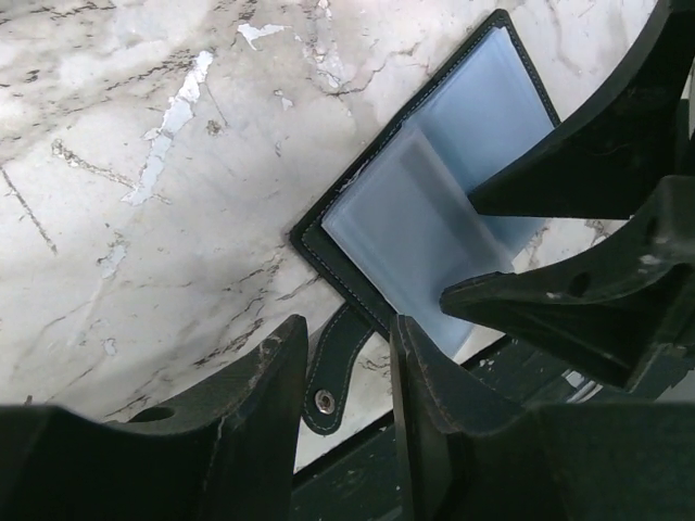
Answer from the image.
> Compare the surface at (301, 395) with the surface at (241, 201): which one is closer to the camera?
the surface at (301, 395)
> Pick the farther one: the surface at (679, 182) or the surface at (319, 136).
the surface at (319, 136)
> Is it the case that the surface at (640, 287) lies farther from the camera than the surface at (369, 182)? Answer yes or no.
no
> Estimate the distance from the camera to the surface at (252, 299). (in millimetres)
roughly 188 millimeters
